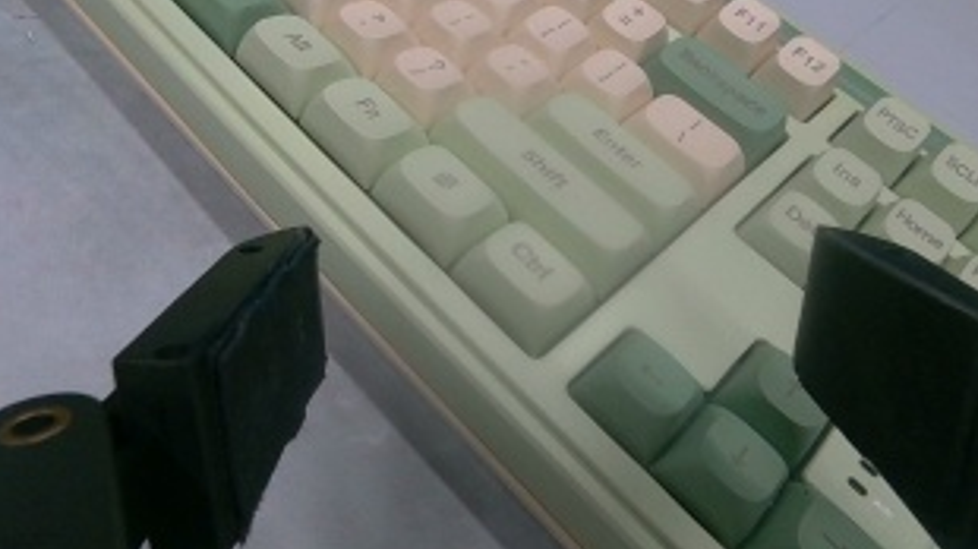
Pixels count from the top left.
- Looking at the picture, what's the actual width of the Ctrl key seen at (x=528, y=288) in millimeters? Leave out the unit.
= 21
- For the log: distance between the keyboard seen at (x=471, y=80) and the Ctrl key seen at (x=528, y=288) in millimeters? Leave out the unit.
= 58
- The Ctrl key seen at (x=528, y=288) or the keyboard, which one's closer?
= Ctrl key
